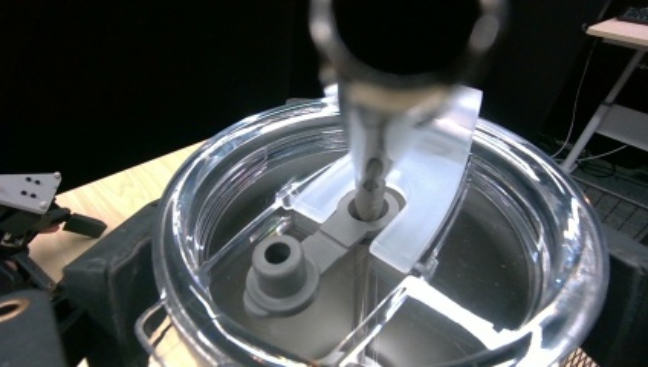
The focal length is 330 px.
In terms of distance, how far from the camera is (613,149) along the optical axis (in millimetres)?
1636

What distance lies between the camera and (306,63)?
1.754 metres

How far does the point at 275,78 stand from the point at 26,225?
1.415 metres

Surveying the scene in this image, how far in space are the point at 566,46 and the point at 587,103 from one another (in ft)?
1.576

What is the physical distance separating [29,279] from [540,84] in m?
1.588

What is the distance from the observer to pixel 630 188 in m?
1.563

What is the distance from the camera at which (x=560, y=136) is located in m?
1.699

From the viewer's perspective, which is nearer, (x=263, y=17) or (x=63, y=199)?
(x=63, y=199)

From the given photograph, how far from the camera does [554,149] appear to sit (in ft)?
5.733

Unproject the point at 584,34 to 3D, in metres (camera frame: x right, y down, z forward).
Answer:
(0.923, -0.526, 1.166)

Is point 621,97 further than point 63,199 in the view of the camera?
Yes

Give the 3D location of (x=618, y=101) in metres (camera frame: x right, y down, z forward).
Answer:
(1.270, -0.351, 1.421)

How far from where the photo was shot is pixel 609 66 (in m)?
1.401

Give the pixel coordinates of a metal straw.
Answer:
(367, 153)

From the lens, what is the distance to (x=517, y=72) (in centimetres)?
133.6

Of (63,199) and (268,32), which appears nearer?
(63,199)

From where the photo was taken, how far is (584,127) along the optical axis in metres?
1.595

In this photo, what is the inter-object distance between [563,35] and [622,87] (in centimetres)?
45.1
